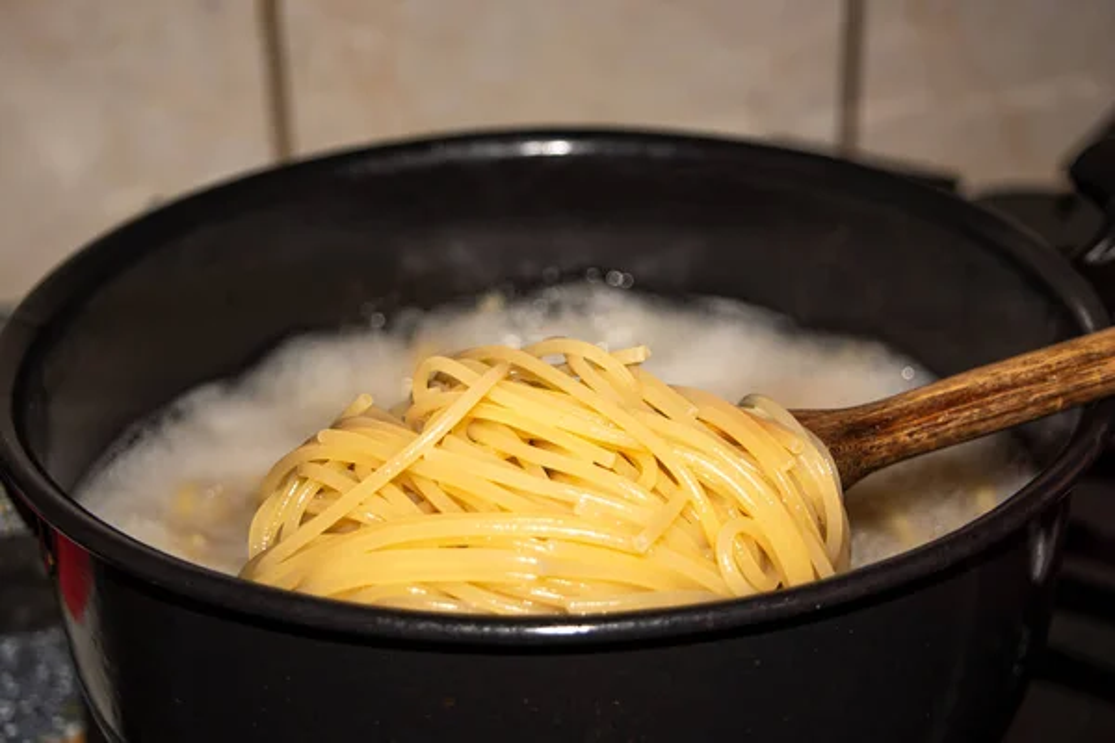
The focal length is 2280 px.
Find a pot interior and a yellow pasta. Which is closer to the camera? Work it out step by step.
Pot interior: pixel (502, 240), depth ~ 52.0 cm
Yellow pasta: pixel (549, 495), depth ~ 41.3 cm
Comparison: 41.3 < 52.0
Answer: yellow pasta
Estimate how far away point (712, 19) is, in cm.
60.7
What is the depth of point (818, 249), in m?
0.51
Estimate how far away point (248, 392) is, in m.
0.51
